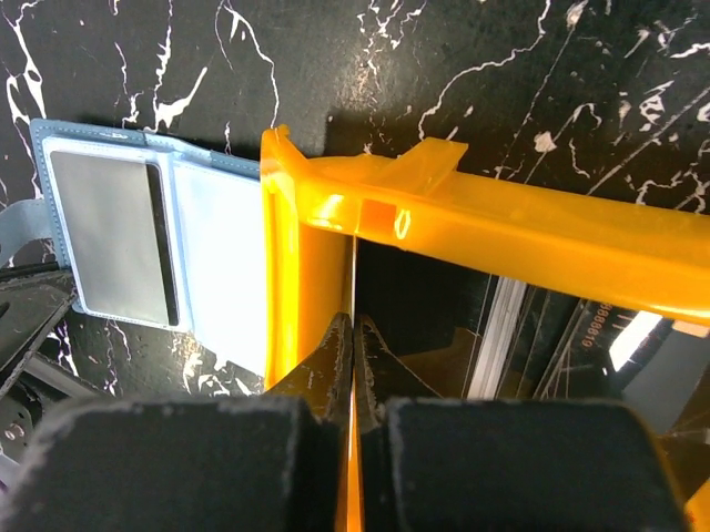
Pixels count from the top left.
Measured from the camera, the spot at column 143, row 111 is 0.189 metres away.
The front-to-back separation from the spot at column 590, row 417 back to the spot at column 385, row 145 is 0.125 metres.
Depth-wise, of the spot at column 497, row 48 and the spot at column 256, row 343, the nearer is the spot at column 497, row 48.
The range from the camera to the spot at column 663, row 38 is 0.119 metres.
The distance from the camera to the spot at column 432, row 378 is 0.186 metres.
The 3D distance between the spot at column 385, row 145 and the spot at column 663, row 38 comes to 0.087 metres.
The direct distance between the spot at column 497, row 48 and the spot at column 590, row 417 works out to 0.130 metres.
The Euclidean distance from the spot at column 256, row 343 to the spot at column 143, row 111 measures 0.115 metres.
